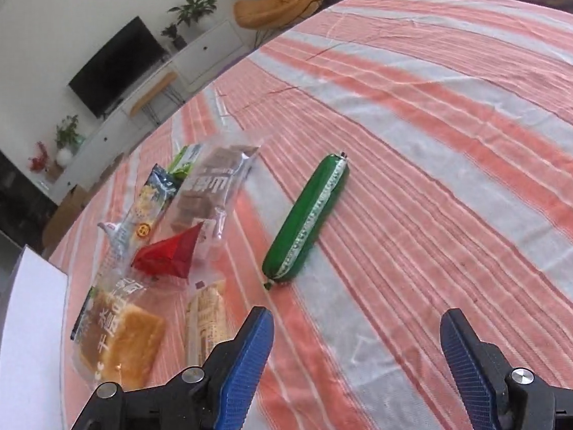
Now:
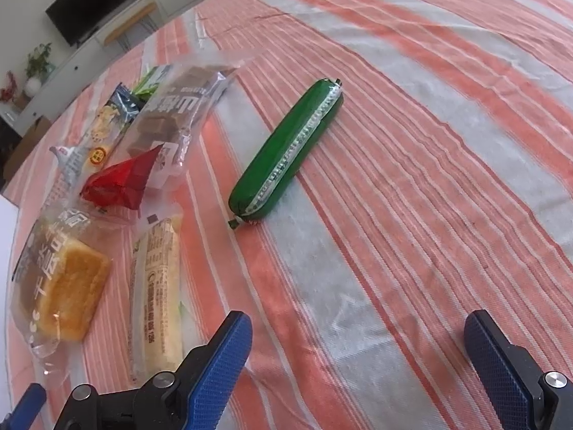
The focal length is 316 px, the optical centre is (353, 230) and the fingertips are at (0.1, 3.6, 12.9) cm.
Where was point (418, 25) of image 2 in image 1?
[410, 85]
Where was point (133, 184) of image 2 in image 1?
[181, 256]
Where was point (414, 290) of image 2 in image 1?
[415, 326]
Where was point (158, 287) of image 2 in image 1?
[210, 340]
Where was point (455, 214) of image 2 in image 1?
[447, 259]
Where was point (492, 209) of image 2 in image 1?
[479, 250]
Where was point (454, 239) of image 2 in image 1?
[447, 280]
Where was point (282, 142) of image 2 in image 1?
[302, 214]
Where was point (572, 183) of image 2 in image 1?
[553, 213]
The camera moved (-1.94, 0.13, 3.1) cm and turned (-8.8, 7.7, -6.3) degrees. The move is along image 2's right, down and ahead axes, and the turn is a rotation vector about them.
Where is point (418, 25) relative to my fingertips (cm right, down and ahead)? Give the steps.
Same point in image 1: (410, 85)
Lens distortion: too large to triangulate
Depth ≈ 21.9 cm
Right of the camera ≈ 5.3 cm
Down from the camera ≈ -17.1 cm
From the fingertips = (right, down, depth) − fingertips = (5.3, -17.1, 21.9) − (0.1, 3.6, 12.9) = (5.2, -20.7, 9.0) cm
Is that point where the fingertips would close? no
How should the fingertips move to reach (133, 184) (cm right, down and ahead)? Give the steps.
Same point in image 1: (181, 256)
Lens distortion: too large to triangulate
Depth ≈ 15.3 cm
Right of the camera ≈ -13.1 cm
Down from the camera ≈ -2.7 cm
From the fingertips = (right, down, depth) − fingertips = (-13.1, -2.7, 15.3) − (0.1, 3.6, 12.9) = (-13.2, -6.3, 2.4) cm
Is that point where the fingertips would close? no
